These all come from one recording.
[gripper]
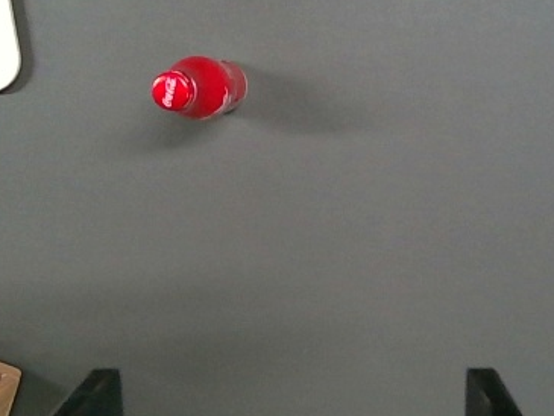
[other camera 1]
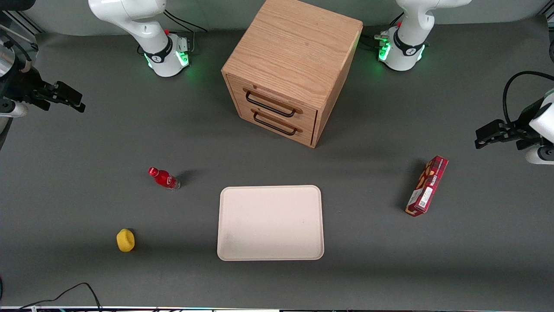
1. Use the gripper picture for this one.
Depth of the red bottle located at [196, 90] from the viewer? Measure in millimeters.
454
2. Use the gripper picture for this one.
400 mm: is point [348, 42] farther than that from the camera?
yes
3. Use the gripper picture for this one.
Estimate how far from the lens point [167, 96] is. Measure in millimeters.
429
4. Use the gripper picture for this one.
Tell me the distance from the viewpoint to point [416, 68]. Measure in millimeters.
580
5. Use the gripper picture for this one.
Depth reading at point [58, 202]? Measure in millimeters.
634
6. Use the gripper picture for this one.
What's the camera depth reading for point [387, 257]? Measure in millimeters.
622
